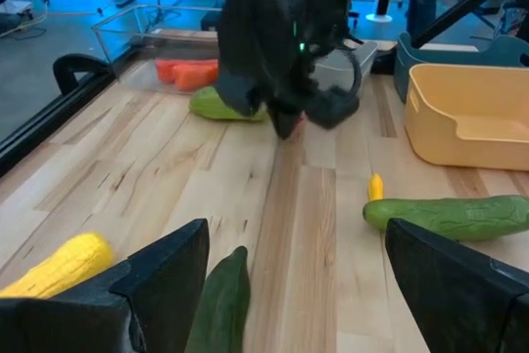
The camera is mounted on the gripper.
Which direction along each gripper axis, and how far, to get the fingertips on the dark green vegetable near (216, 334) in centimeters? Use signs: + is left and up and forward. (4.6, -12.1, 7.4)
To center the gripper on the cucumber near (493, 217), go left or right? right
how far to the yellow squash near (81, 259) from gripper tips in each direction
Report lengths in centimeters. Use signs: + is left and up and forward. (16.4, -9.4, 12.3)
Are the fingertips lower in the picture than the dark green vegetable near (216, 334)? no
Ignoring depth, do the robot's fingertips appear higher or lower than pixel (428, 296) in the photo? higher
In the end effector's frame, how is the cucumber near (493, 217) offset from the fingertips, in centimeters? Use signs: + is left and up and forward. (-19.8, -7.7, 16.7)
